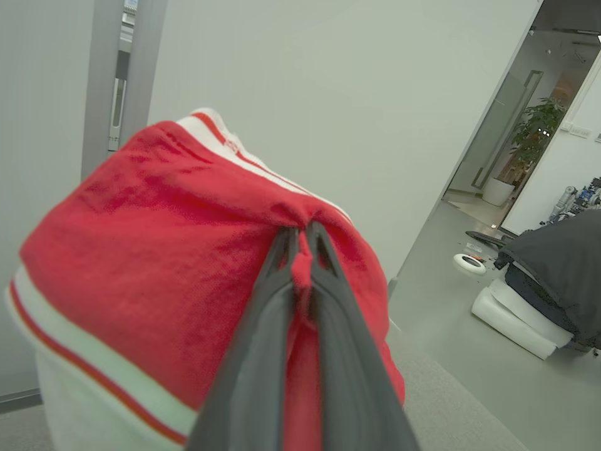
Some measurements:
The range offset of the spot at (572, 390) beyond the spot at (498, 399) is 227 mm.
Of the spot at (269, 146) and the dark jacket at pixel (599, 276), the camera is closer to the spot at (269, 146).
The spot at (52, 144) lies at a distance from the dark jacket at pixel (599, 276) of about 1841 mm.
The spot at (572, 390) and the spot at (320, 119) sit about 1717 mm from each other.
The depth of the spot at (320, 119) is 644 mm.
